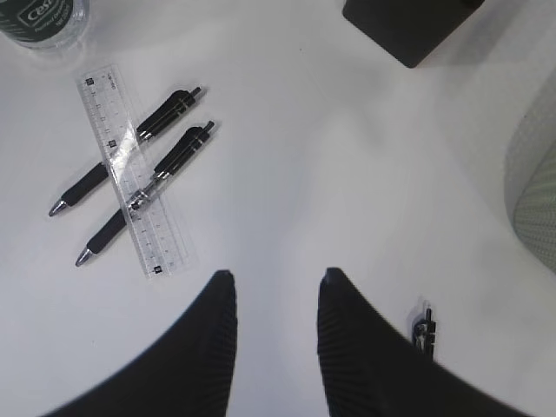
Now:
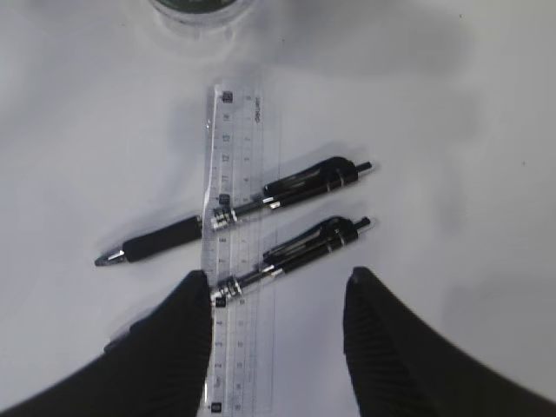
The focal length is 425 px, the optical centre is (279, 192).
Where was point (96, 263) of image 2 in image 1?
[49, 214]
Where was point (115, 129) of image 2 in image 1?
[31, 129]
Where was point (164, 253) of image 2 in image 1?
[90, 193]
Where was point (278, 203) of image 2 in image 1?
[149, 133]
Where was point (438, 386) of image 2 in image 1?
on the gripper
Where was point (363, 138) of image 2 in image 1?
[190, 74]
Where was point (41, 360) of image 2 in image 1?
[37, 289]
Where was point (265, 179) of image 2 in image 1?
[137, 123]
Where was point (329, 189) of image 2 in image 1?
[180, 113]
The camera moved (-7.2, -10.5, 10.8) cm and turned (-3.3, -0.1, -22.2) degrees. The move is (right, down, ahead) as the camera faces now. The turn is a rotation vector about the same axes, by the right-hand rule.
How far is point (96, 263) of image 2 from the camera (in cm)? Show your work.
Same point in image 1: (49, 214)
Lens distortion: small
Without the rotation = (49, 214) rotated by (3.3, 0.1, 22.2) degrees = (62, 101)
Parallax in y = 101 − 263 = -162 px
Pixels from centre = 101 − 192 = -91 px
Depth = (focal length × move down − pixels from centre × move ahead) ÷ parallax = (425 × (-10.5) − (-91) × 10.8) ÷ (-162) = (-4462.5 − (-982.8)) ÷ (-162) = -3479.7 ÷ (-162) = 21.5 cm
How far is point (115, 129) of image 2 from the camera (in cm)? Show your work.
Same point in image 1: (31, 129)
Lens distortion: small
Without the rotation = (31, 129) rotated by (3.3, 0.1, 22.2) degrees = (75, 14)
Parallax in y = 14 − 129 = -115 px
Pixels from centre = 14 − 192 = -178 px
Depth = (focal length × move down − pixels from centre × move ahead) ÷ parallax = (425 × (-10.5) − (-178) × 10.8) ÷ (-115) = (-4462.5 − (-1922.4)) ÷ (-115) = -2540.1 ÷ (-115) = 22.1 cm
